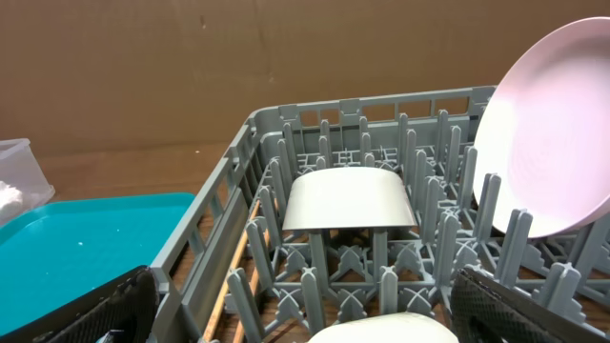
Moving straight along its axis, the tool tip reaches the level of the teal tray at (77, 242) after 26.4 cm.
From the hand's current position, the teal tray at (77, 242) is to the left.
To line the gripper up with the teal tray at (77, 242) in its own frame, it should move 30.7 cm left and 19.1 cm down.
